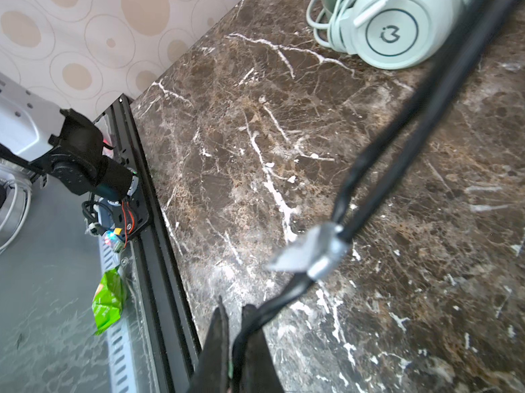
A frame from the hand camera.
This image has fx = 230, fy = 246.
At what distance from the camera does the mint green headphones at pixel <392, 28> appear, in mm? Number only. 238
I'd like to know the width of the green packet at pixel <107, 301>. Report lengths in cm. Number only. 3.8
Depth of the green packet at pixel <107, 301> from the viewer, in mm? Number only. 297
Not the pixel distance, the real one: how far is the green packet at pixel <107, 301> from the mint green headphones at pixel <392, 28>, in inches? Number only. 17.7
